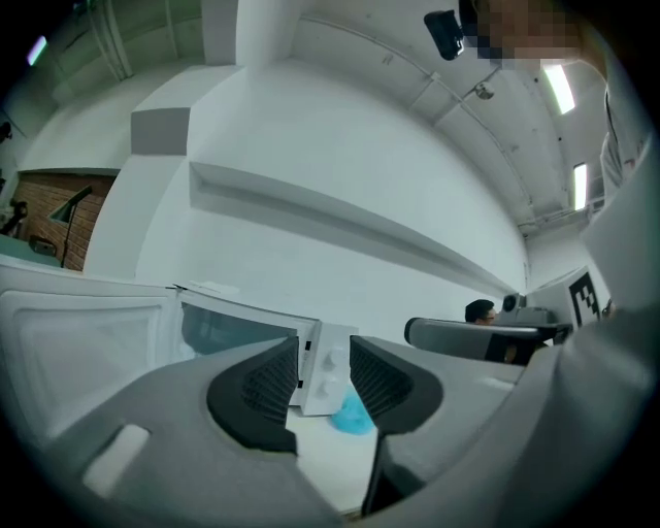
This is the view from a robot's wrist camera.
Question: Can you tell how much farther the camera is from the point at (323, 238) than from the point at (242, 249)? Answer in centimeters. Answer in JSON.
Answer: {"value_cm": 12.6}

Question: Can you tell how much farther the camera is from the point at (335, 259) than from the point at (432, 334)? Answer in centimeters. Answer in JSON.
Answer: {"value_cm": 69.3}

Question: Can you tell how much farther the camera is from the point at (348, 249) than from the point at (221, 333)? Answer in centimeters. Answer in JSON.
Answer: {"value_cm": 32.8}

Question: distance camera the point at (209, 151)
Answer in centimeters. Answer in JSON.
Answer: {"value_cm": 50.5}

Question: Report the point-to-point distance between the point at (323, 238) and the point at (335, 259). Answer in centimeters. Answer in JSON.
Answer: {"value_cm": 12.3}

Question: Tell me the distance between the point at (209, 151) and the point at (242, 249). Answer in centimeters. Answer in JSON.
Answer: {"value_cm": 48.6}

